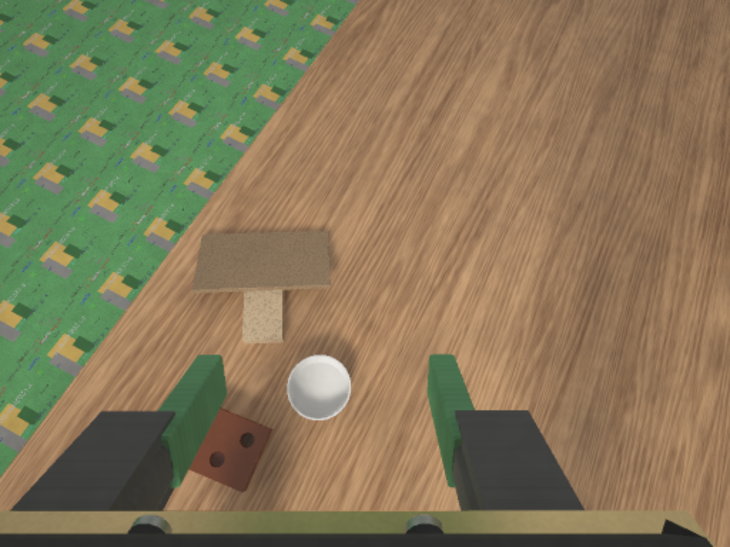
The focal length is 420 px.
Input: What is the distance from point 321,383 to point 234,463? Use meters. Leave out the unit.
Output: 0.109
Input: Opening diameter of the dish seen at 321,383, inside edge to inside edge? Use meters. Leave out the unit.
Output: 0.060
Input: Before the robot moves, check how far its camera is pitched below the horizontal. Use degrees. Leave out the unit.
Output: 69
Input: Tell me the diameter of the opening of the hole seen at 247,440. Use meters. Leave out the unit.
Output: 0.014
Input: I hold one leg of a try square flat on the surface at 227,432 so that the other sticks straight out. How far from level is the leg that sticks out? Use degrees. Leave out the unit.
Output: 90
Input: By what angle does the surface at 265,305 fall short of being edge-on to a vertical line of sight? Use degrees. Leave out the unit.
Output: 90
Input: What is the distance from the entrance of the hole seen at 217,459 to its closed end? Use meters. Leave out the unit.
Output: 0.008
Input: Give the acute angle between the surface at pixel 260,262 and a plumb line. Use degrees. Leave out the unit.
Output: 75
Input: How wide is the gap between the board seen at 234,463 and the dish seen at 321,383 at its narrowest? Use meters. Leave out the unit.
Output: 0.028
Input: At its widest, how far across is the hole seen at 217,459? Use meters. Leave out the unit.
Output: 0.014
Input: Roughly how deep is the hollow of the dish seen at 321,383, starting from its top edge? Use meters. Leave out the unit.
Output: 0.016
